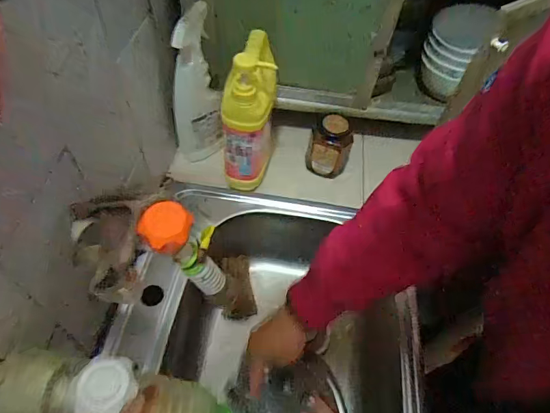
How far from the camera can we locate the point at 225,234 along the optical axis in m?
0.652

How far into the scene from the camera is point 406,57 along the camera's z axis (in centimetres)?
68.0

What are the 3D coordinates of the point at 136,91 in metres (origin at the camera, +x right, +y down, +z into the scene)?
(-0.193, -0.160, 0.536)

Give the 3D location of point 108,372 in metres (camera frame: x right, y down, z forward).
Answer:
(-0.116, 0.116, 0.268)

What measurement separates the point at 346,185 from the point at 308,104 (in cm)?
33.2

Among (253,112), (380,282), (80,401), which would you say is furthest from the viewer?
(253,112)

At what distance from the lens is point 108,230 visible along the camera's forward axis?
350 mm

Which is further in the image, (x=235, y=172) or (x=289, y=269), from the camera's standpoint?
(x=289, y=269)

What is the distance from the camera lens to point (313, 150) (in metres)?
0.646

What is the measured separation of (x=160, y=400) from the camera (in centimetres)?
35.1

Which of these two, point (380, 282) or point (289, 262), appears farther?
point (289, 262)

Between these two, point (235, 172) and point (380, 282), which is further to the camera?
point (235, 172)

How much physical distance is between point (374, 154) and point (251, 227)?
15.67 inches

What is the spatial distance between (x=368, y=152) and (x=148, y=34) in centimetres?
56.1

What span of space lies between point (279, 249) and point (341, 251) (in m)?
0.263

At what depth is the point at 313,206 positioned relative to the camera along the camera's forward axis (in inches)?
25.27

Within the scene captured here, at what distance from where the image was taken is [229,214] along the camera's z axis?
24.59 inches

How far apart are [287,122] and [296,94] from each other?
95 millimetres

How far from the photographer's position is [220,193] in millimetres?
645

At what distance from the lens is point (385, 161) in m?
0.913

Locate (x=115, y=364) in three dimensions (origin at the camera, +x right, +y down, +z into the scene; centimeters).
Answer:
(-11.3, 11.2, 27.3)

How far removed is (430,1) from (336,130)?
233 mm

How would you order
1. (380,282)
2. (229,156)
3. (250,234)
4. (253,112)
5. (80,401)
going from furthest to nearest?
(250,234), (229,156), (253,112), (380,282), (80,401)
